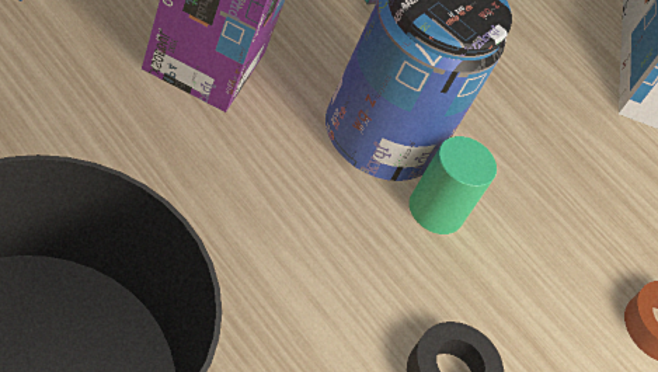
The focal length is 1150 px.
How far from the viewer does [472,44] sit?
2.279ft

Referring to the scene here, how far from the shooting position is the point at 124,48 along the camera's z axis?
79.9 cm

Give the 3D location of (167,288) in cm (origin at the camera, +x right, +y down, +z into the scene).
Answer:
(-9.1, 5.8, 65.2)

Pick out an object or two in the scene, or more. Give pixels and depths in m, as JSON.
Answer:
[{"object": "jar", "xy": [417, 66], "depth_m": 0.706}]

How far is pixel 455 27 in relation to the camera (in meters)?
0.699

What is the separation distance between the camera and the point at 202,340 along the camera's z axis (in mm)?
608

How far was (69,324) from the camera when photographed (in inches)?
25.98

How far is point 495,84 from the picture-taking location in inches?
35.10

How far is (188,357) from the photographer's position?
2.082 ft

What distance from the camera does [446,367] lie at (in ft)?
2.376
